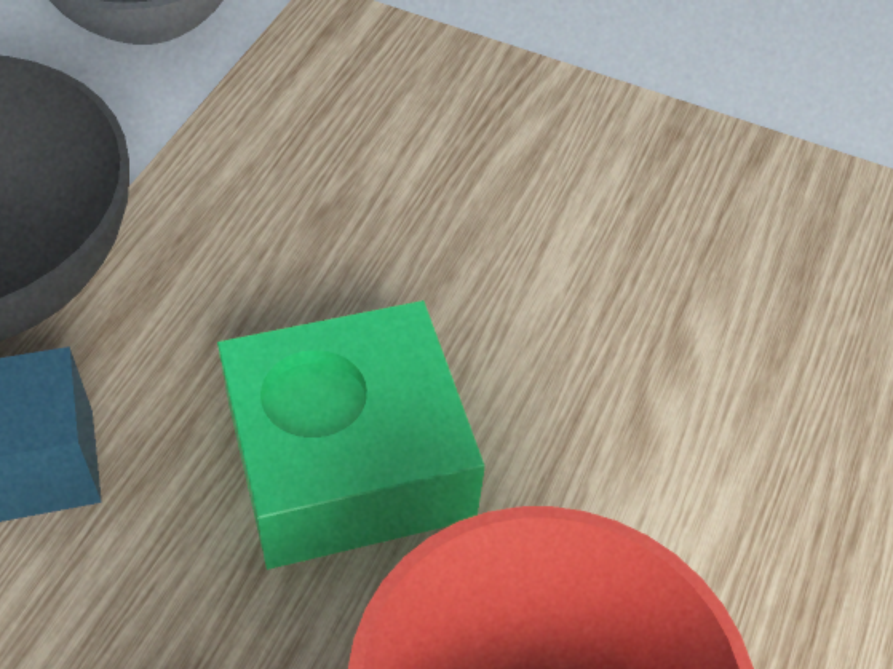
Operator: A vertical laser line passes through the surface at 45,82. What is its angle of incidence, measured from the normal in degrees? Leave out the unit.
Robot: 81
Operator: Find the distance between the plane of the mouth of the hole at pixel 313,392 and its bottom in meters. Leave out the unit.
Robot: 0.007
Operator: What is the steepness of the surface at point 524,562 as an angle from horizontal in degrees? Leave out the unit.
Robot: 83
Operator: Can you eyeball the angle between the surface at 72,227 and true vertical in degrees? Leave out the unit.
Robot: 54
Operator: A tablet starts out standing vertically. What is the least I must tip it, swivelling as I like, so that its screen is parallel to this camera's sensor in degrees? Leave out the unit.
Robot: 52
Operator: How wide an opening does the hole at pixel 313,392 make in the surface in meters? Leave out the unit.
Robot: 0.034
